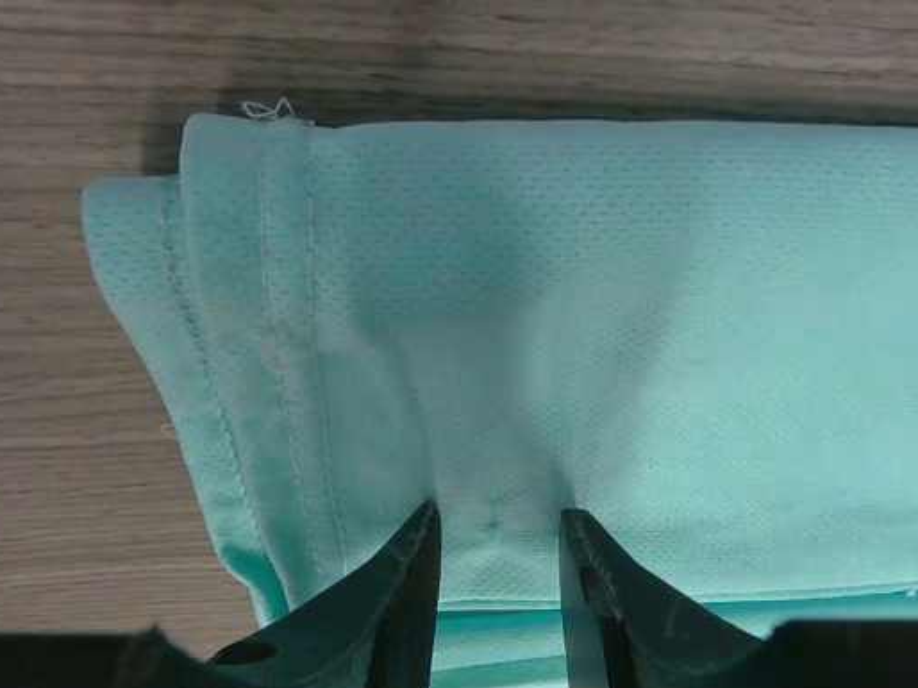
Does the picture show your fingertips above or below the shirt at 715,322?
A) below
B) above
A)
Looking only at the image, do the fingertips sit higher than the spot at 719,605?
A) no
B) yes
B)
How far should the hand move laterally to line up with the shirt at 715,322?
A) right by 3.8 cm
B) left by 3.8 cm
A)
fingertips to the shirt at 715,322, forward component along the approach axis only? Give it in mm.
12 mm
